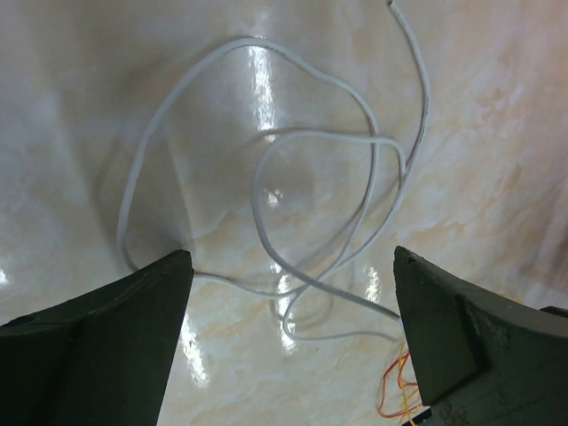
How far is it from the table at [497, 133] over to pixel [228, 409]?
~0.242 metres
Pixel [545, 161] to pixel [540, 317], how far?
~0.227 metres
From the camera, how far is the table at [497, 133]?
~0.212 metres
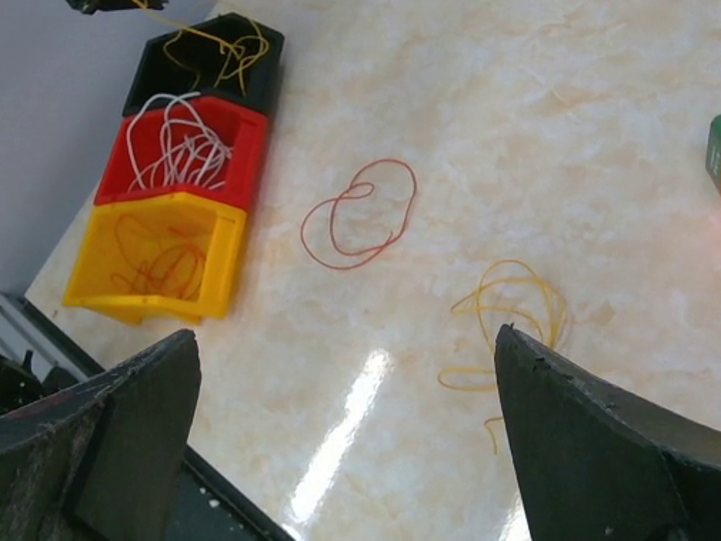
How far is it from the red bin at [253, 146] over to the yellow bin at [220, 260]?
~0.139 metres
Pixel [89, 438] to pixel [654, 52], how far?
~0.548 metres
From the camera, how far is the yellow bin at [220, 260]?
~0.568 metres
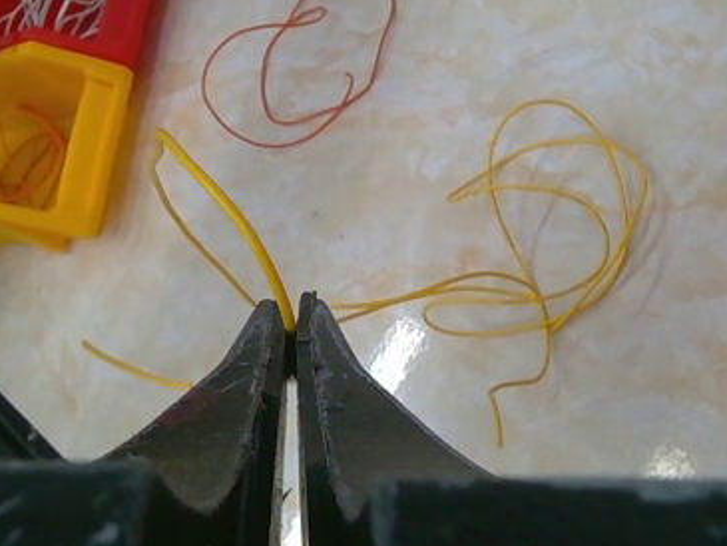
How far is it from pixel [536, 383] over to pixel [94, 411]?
~0.266 metres
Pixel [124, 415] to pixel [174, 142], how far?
~0.169 metres
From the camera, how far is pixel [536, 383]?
~0.346 metres
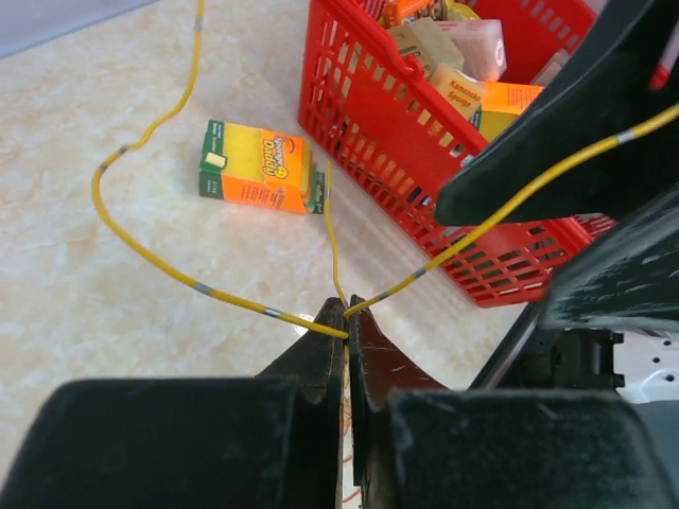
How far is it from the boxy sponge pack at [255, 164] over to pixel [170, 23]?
~0.299 metres
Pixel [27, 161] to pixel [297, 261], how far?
~0.333 metres
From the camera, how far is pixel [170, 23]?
~0.598 metres
